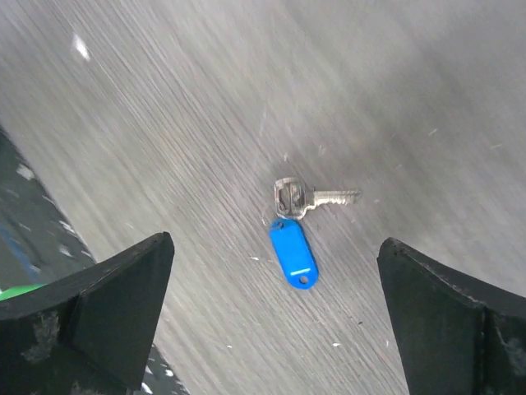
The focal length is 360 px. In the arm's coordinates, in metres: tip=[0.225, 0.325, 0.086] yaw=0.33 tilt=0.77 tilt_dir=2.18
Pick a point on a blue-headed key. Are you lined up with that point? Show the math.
Blue-headed key: at (293, 252)
Going straight down, the gripper lands at: (307, 214)
Gap right in the picture ~ -0.008 m
Gap up in the picture ~ -0.024 m
Picture right, in the arm's axes = (cos(yaw), sin(yaw)) = (cos(0.33), sin(0.33)) = (0.946, 0.324)
Picture up, in the arm's axes = (-sin(yaw), cos(yaw)) = (-0.324, 0.946)
Move = gap right * picture right + gap up * picture up = -0.008 * (0.946, 0.324) + (-0.024) * (-0.324, 0.946) = (0.000, -0.025) m
New position = tip + move = (0.225, 0.325) + (0.000, -0.025) = (0.225, 0.300) m
Distance to move = sqrt(0.000**2 + (-0.025)**2) = 0.025 m
Lined up (within 0.02 m)? 0.025 >= 0.02, so no
